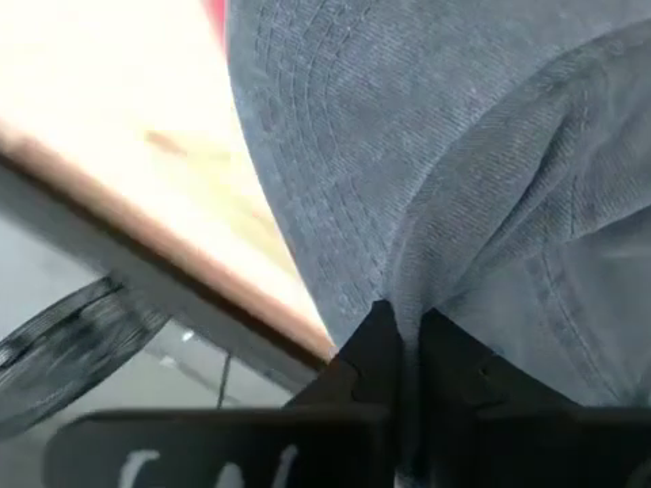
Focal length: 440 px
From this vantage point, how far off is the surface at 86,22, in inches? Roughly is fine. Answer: approximately 9 inches
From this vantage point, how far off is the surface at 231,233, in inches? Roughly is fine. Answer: approximately 11 inches
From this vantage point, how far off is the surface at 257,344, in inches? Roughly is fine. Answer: approximately 12 inches
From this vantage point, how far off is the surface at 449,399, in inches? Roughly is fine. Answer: approximately 3 inches
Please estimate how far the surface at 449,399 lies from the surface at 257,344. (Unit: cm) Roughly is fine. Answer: approximately 25 centimetres
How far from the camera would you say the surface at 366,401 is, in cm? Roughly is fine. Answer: approximately 6 centimetres
